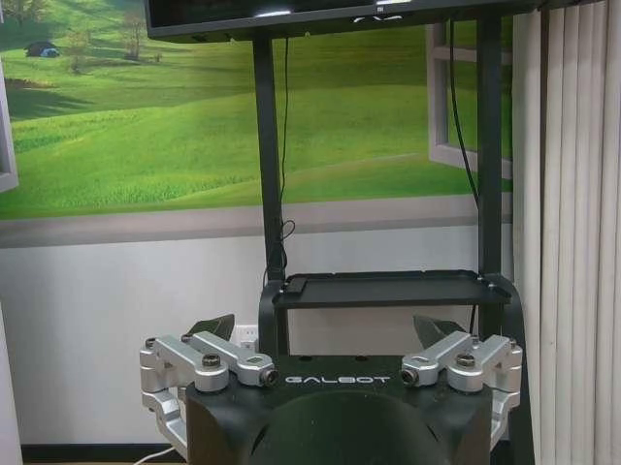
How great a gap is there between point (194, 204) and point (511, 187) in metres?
0.87

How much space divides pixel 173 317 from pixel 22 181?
1.935 feet

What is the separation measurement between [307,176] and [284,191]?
0.242ft

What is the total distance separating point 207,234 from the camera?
1084 millimetres

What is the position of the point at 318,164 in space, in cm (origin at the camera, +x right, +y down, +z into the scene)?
(3.6, -19.6, 104.1)

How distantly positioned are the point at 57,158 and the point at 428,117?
1.05 m

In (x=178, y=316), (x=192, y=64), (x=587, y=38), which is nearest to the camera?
(x=587, y=38)

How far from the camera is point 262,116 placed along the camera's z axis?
911 mm

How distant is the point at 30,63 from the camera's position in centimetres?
105.6

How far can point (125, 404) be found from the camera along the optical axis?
45.92 inches

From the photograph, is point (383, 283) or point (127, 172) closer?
point (383, 283)

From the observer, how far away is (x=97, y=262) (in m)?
1.11

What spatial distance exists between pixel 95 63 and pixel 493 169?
1082 mm

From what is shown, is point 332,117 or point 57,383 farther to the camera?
point 57,383

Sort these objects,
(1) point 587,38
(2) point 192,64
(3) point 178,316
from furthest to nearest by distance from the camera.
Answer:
1. (3) point 178,316
2. (2) point 192,64
3. (1) point 587,38

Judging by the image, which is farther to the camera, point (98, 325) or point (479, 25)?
point (98, 325)

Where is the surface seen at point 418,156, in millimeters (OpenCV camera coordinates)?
(305, -214, 1022)

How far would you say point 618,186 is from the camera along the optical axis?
2.816 feet

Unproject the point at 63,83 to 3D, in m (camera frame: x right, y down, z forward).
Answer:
(-0.680, -0.428, 1.057)

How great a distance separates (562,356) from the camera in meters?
0.91

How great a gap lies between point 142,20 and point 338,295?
0.90m

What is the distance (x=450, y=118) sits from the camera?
39.60 inches

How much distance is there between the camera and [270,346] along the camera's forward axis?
83.5 centimetres
